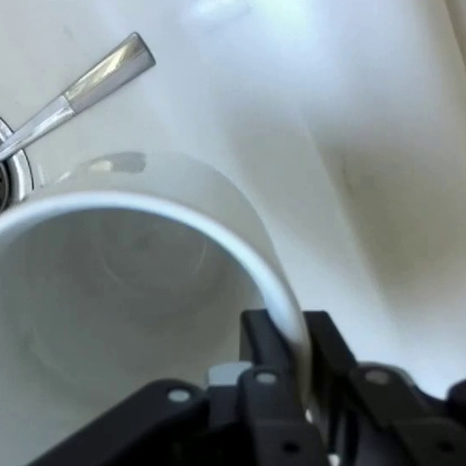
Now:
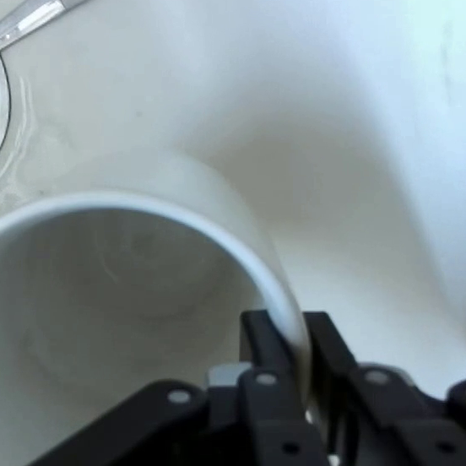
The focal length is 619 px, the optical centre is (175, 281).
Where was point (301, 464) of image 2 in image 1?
on the gripper
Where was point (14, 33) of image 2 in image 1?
[35, 133]
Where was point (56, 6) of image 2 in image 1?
[68, 111]
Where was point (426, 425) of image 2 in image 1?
on the gripper
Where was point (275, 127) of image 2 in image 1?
[250, 192]
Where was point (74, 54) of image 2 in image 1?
[83, 145]
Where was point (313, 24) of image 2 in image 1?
[272, 112]
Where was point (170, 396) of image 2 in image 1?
on the gripper
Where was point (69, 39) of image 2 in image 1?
[79, 134]
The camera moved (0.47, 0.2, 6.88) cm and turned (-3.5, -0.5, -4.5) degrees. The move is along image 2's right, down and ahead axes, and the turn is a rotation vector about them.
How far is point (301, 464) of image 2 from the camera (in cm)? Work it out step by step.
Match in image 1: it moves with the camera, so can't triangulate
Depth by eye ≈ 9.3 cm
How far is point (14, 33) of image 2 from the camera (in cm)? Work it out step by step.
Match in image 1: (35, 133)
Lens distortion: small
Corrected for the turn = (35, 133) rotated by (3.5, 0.5, 4.5) degrees = (52, 82)
Shift in y = 82 - 33 = 49 px
Pixels from centre = 82 - 281 = -199 px
Depth = (focal length · move down - pixels from centre · move ahead) / shift = (619 · 0.2 - (-199) · 6.88) / 49 = (123.8 - (-1369.12)) / 49 = 1492.92 / 49 = 30.5 cm
